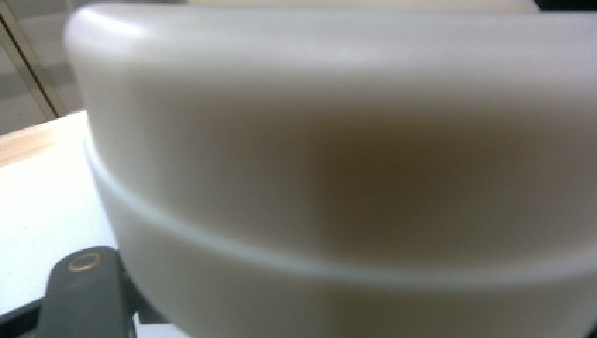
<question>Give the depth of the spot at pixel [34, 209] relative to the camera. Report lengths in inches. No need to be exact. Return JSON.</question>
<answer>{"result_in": 7}</answer>
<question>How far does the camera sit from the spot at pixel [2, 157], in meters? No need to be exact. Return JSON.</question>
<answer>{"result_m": 0.25}</answer>
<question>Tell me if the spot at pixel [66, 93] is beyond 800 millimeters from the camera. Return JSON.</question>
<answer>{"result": true}</answer>
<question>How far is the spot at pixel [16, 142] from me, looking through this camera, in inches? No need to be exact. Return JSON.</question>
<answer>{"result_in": 11}</answer>
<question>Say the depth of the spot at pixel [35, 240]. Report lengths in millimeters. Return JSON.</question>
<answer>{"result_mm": 156}</answer>
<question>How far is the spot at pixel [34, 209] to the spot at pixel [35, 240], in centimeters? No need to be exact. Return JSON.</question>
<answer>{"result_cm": 3}</answer>
